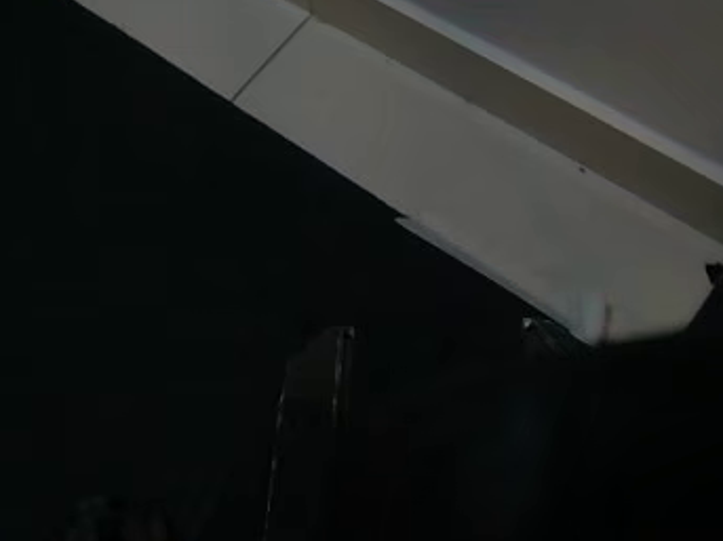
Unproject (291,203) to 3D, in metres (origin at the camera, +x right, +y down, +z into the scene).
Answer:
(-0.070, -0.069, 0.871)

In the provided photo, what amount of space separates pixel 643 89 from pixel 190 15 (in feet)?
1.722

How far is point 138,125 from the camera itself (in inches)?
36.34

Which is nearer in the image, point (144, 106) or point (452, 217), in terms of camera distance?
point (452, 217)

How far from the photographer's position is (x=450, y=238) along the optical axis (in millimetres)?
843

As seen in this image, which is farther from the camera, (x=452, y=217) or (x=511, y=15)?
(x=452, y=217)

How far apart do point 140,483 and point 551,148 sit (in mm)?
508

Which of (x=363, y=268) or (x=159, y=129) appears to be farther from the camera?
(x=159, y=129)

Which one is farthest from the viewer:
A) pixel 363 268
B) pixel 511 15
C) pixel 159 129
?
pixel 159 129

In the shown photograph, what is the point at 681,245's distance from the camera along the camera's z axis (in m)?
0.821

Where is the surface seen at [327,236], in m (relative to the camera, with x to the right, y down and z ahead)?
(-0.033, -0.034, 0.854)

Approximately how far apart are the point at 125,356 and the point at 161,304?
6.0 cm

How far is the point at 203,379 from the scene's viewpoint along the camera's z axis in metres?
0.806

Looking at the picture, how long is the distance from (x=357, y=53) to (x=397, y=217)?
209 mm

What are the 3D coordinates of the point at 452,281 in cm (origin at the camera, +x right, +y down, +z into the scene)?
(8.7, 0.9, 82.5)

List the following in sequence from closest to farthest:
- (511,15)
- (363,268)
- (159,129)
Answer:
(511,15) < (363,268) < (159,129)

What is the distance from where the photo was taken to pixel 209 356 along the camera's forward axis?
81.5cm

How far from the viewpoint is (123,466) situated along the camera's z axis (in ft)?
2.565

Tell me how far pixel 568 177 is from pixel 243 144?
1.106ft

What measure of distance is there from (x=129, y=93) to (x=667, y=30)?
568 mm

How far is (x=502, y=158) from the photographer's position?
875 mm

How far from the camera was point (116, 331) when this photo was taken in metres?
0.832

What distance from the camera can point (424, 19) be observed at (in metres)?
0.844
